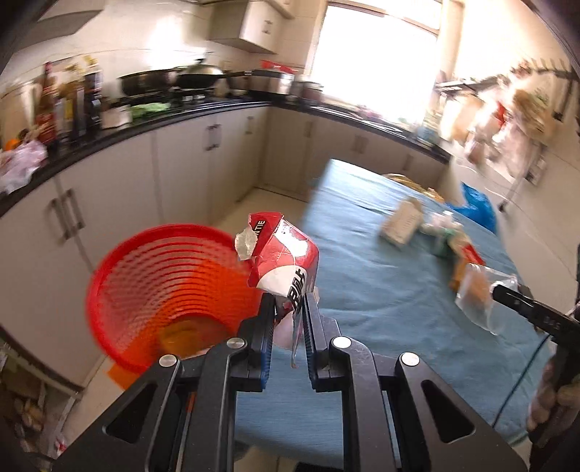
Relative to the camera, the surface at (429, 100) sits at a depth of 142.2 cm.
Of the torn red-and-white paper carton located at (286, 261) and the surface at (340, 77), the more distant from the viewpoint is the surface at (340, 77).
The distance of the torn red-and-white paper carton located at (286, 261) from the surface at (226, 245) is about 18.5 cm.
Of the surface at (203, 275) and the surface at (386, 96), the lower depth value goes to the surface at (203, 275).
Out of the surface at (245, 346) and the surface at (116, 308), the one further from the camera is the surface at (116, 308).
The surface at (226, 245) has a depth from the camera of 27.6 cm.
The estimated distance from the surface at (340, 77) to the surface at (116, 308) is 229.2 cm.
